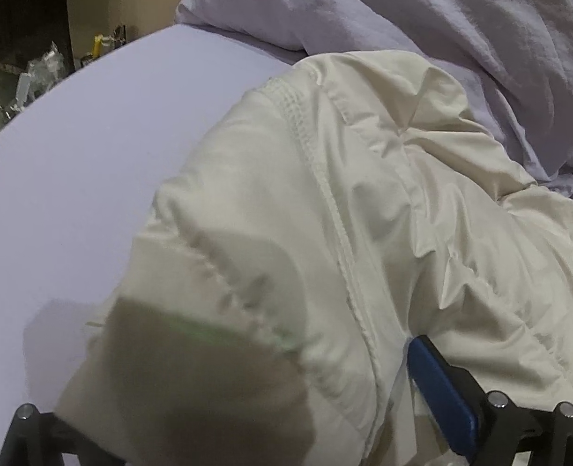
From the camera's point of view, is the spot at pixel (182,117) more than 30 cm away? Return a boolean. -> false
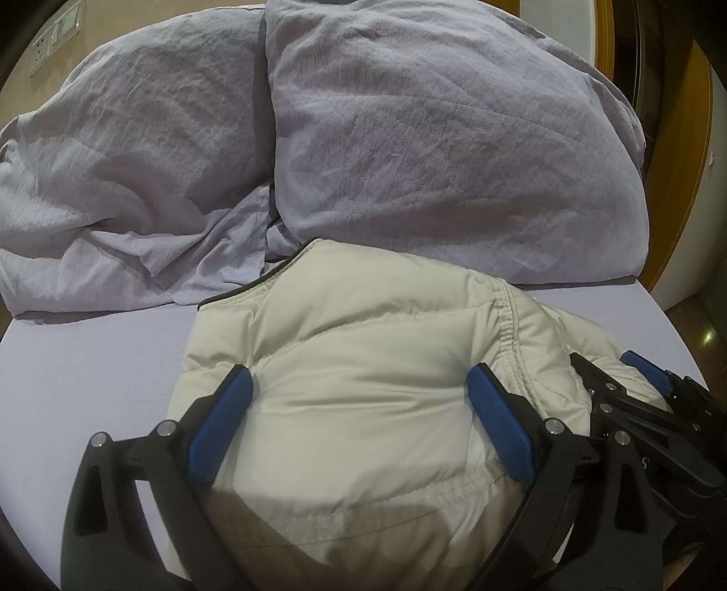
From the camera's point of view, is the spot at pixel (464,223) more than 40 cm away? Return a boolean. -> false
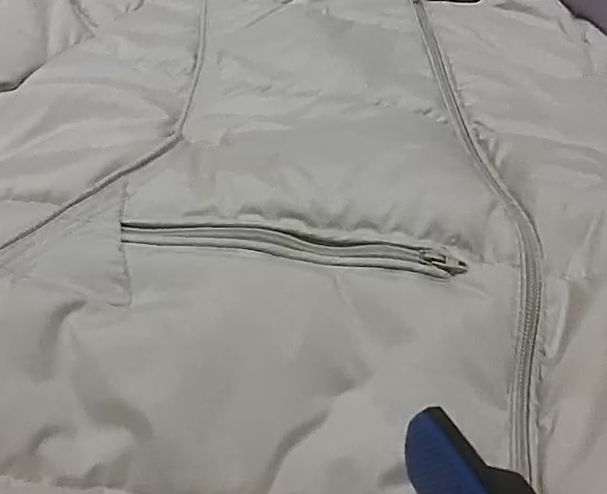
From the camera's point of view, is the spot at pixel (433,268) more than 13 cm away? Return a boolean. -> true
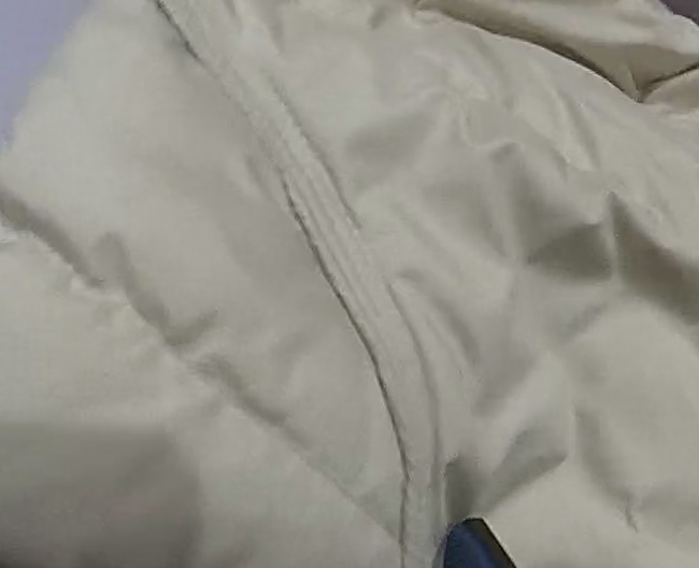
From the camera's point of view, is the spot at pixel (442,72) more than 24 cm away? Return a boolean. -> false
